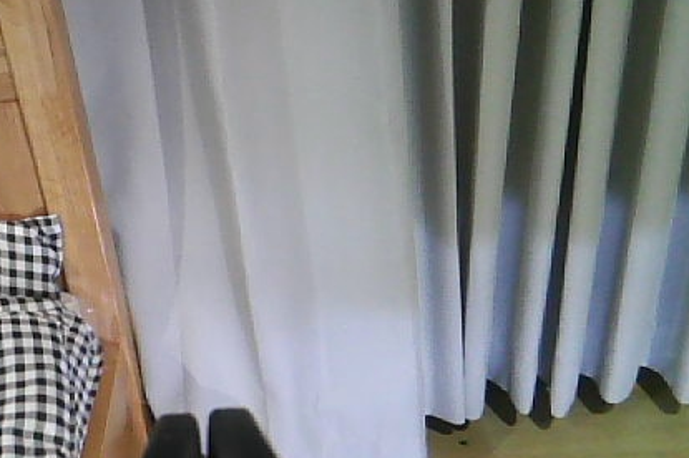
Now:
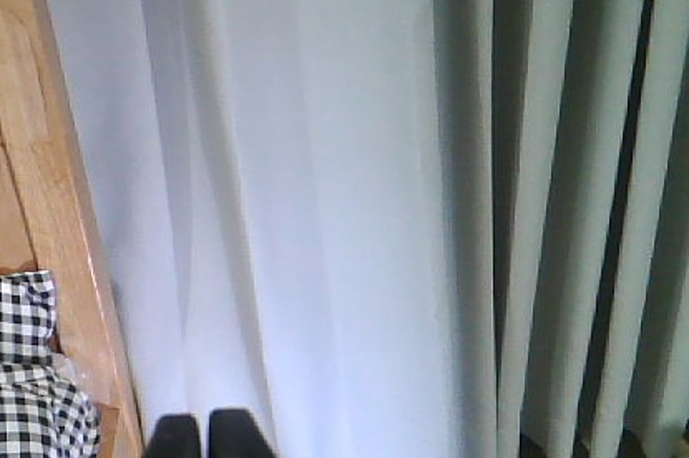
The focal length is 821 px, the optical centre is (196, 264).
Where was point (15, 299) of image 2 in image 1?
[27, 240]
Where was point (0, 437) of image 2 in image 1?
[17, 352]
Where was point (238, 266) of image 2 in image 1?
[226, 214]
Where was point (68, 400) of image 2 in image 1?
[75, 329]
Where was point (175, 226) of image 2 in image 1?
[169, 180]
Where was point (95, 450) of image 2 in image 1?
[99, 373]
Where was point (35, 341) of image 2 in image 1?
[45, 277]
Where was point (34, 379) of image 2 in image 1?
[44, 309]
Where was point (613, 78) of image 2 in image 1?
[562, 46]
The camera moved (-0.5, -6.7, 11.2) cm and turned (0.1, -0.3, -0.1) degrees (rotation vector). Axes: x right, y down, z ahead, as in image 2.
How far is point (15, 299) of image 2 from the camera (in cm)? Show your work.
Match in image 1: (27, 240)
Lens distortion: small
With the camera's turn undone = (27, 240) rotated by (-0.1, 0.3, 0.1) degrees = (32, 241)
Shift in y = 241 − 299 = -58 px
Pixels from centre = 241 − 264 = -23 px
Depth = (focal length × move down − pixels from centre × move ahead) / shift = (821 × (-6.7) − (-23) × 11.2) / (-58) = (-5500.7 − (-257.6)) / (-58) = -5243.1 / (-58) = 90.4 cm
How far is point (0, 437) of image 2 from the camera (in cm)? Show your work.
Match in image 1: (17, 352)
Lens distortion: small
With the camera's turn undone = (17, 352) rotated by (-0.1, 0.3, 0.1) degrees = (21, 353)
Shift in y = 353 − 437 = -84 px
Pixels from centre = 353 − 264 = 89 px
Depth = (focal length × move down − pixels from centre × move ahead) / shift = (821 × (-6.7) − 89 × 11.2) / (-84) = (-5500.7 − 996.8) / (-84) = -6497.5 / (-84) = 77.4 cm
